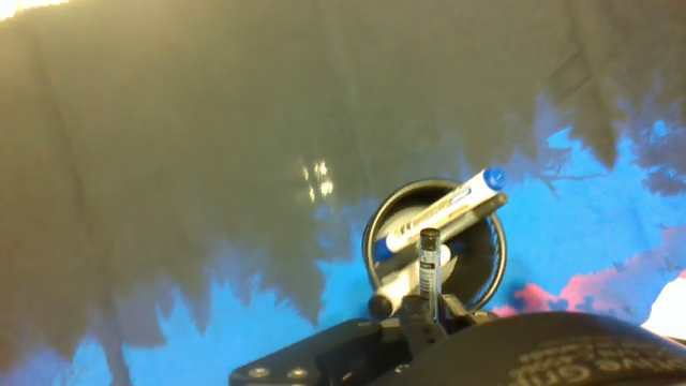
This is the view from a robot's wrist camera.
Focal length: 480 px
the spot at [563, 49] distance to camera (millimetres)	426
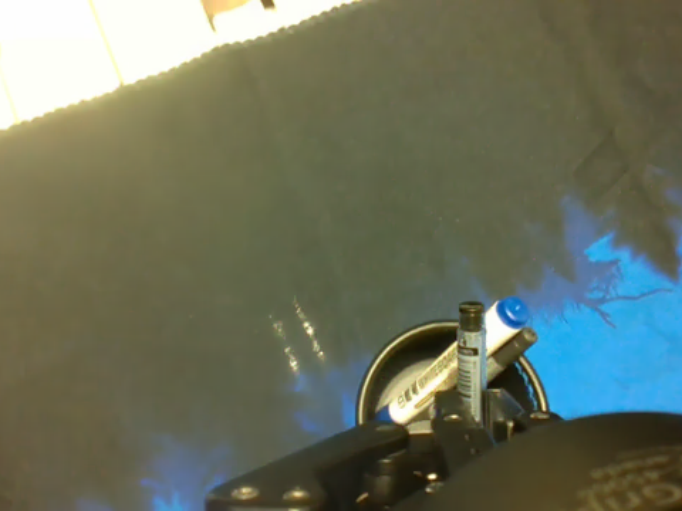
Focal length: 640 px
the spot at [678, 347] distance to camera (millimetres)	401
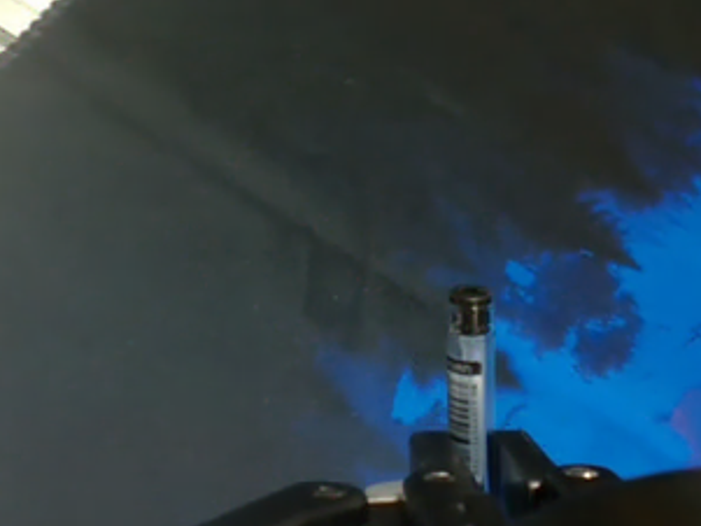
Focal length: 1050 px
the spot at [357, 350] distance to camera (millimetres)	428
